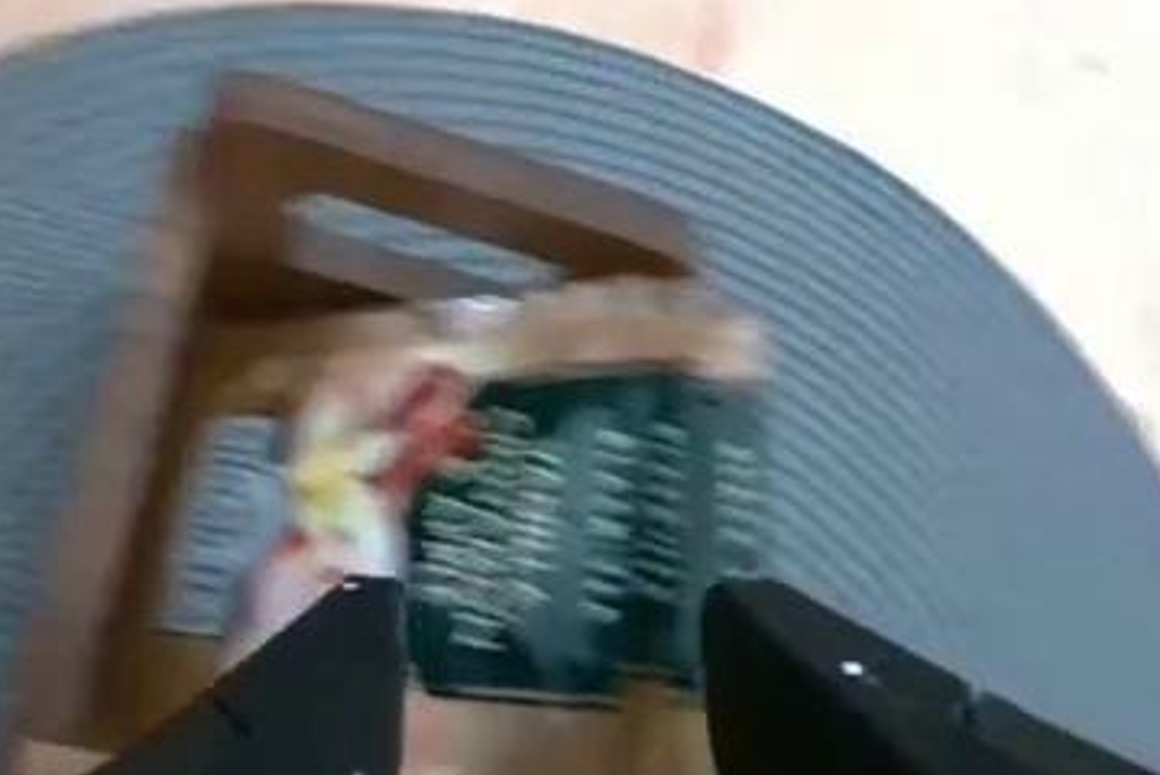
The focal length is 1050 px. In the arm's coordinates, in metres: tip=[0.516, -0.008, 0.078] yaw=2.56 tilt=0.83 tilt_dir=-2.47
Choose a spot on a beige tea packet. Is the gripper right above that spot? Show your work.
Beige tea packet: at (529, 494)
Going straight down, the gripper lands at: (488, 635)
Error right in the image ≈ 0.005 m
Error up in the image ≈ 0.018 m
Image right, in the arm's axes = (cos(yaw), sin(yaw)) = (cos(2.56), sin(2.56)) = (-0.836, 0.549)
Image up, in the arm's axes = (-sin(yaw), cos(yaw)) = (-0.549, -0.836)
Move = error right × image right + error up × image up = 0.005 × (-0.836, 0.549) + 0.018 × (-0.549, -0.836) = (-0.014, -0.012) m
Target = tip + move = (0.516, -0.008) + (-0.014, -0.012) = (0.502, -0.020) m
Distance to move = √((-0.014)² + (-0.012)²) = 0.018 m
Lined up (within 0.02 m)? 0.018 < 0.02, so yes
